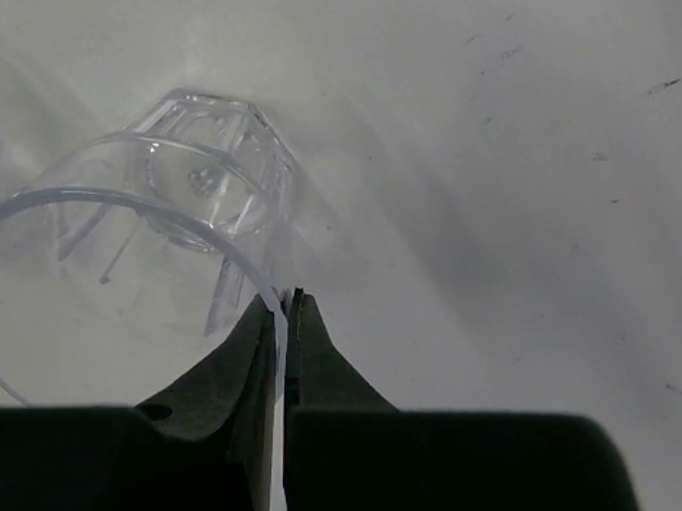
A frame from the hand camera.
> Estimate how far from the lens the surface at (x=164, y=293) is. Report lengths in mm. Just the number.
242
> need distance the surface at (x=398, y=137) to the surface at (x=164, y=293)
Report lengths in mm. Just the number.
121
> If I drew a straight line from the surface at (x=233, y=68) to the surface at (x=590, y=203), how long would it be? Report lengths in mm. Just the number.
138
